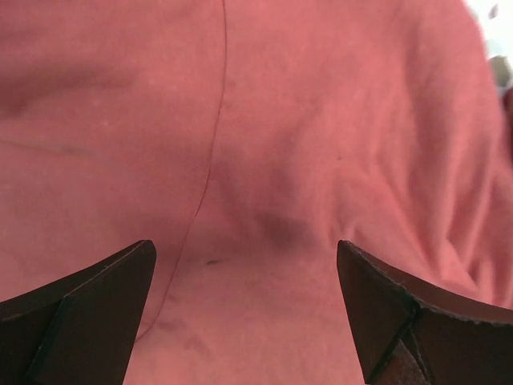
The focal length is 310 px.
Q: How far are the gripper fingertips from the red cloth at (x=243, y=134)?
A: 60 mm
